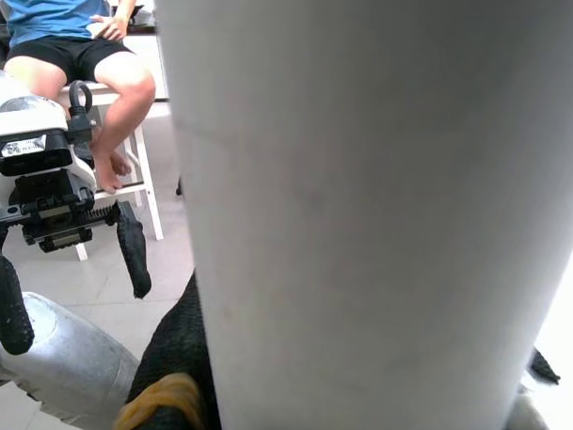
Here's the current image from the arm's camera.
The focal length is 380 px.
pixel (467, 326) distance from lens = 4.8 cm
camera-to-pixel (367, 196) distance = 4.0 cm
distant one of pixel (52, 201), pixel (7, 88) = pixel (7, 88)
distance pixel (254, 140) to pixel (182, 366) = 4.3 cm
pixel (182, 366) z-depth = 6.4 cm
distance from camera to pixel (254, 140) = 4.1 cm
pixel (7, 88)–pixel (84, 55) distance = 112.2 cm
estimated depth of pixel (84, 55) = 123.1 cm
